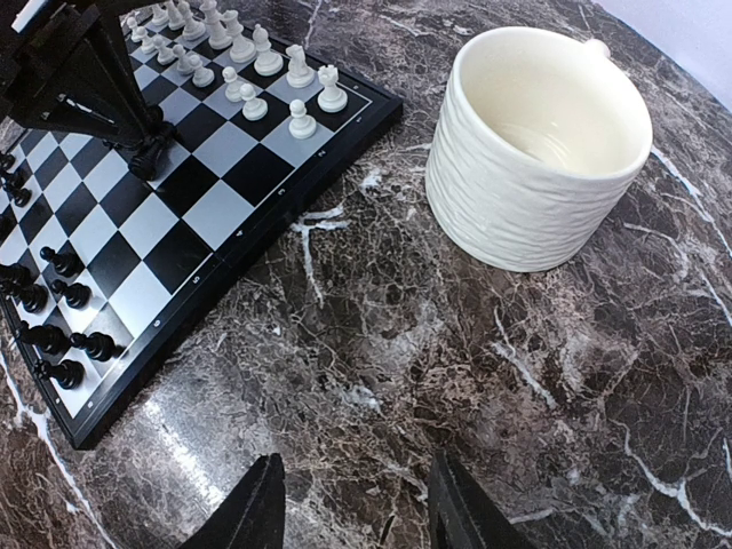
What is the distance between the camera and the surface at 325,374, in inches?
7.4 in.
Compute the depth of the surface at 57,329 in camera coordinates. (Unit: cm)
18.8 cm.
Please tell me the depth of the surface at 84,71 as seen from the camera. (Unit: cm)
14.3 cm.
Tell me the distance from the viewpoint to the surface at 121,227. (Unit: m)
0.207 m.
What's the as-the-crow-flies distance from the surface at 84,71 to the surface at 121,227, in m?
0.096 m.
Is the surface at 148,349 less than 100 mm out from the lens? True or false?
False.
